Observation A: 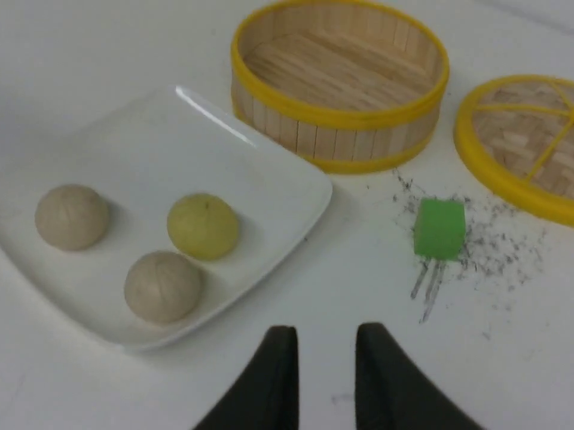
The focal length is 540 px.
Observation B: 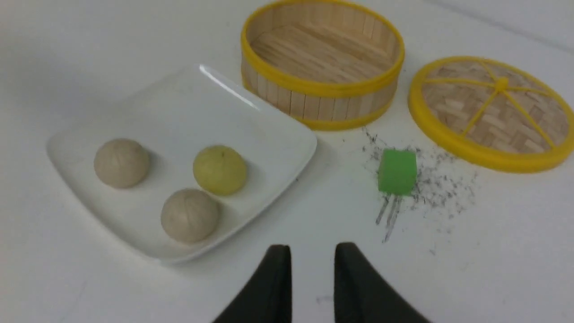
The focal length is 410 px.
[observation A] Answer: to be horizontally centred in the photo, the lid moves left.
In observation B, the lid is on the right.
